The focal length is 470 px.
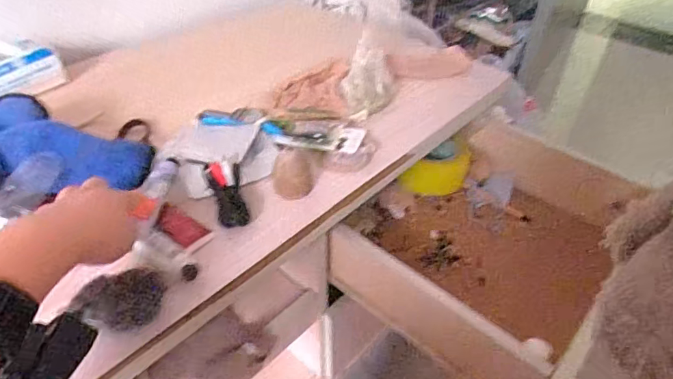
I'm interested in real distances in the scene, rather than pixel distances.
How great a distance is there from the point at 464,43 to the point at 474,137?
0.664m

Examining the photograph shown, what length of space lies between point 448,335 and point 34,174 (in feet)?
1.556

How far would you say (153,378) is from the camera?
1.788 ft

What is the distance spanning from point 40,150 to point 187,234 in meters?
0.181

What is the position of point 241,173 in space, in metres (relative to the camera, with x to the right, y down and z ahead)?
(-0.112, -0.019, 0.557)

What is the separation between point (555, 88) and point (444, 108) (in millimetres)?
2132

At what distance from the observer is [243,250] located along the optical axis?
18.49 inches

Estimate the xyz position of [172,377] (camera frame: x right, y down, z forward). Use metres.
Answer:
(-0.190, 0.218, 0.545)

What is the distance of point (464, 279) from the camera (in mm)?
660

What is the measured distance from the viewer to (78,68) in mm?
747

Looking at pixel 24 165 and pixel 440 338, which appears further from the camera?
pixel 440 338

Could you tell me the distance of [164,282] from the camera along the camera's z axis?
41.8 cm

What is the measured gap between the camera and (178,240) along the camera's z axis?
18.25 inches

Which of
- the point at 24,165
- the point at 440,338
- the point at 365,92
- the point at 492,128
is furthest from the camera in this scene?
the point at 492,128

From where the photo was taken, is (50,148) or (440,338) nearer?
(50,148)

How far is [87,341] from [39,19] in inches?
27.27

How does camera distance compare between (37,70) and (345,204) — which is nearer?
(345,204)

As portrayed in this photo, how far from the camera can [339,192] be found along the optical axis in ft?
1.766

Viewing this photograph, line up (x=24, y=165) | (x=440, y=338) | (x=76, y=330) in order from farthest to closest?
1. (x=440, y=338)
2. (x=24, y=165)
3. (x=76, y=330)

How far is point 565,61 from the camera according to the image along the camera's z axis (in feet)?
8.011

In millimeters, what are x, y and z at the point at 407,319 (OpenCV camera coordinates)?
(86, 158, 573)

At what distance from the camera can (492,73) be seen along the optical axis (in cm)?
75.6

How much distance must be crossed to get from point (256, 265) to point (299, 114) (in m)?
0.244
